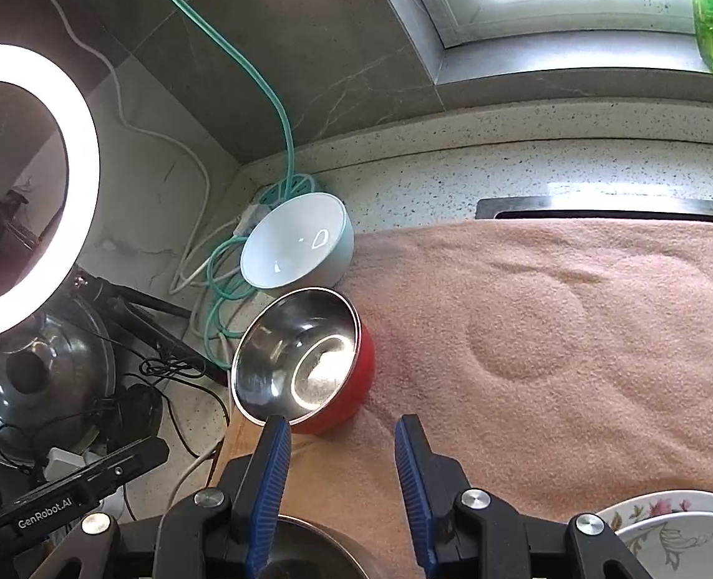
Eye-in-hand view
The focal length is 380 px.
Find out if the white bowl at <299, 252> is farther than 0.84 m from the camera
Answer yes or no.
No
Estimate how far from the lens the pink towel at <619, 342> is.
Looks like 0.209 m.
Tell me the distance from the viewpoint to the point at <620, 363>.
It's 0.201 m away.
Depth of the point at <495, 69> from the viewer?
About 0.358 m.
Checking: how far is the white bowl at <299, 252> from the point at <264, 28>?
About 0.278 m apart.
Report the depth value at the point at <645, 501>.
Depth: 0.134 m.
